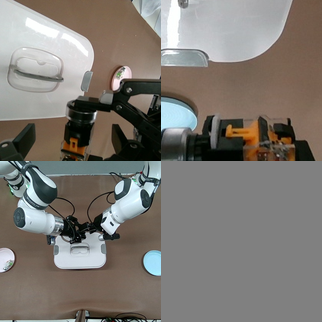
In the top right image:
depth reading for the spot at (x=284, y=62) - 62 centimeters
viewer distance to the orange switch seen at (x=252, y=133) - 14 centimeters
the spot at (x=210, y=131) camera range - 14 centimeters
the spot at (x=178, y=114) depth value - 73 centimeters
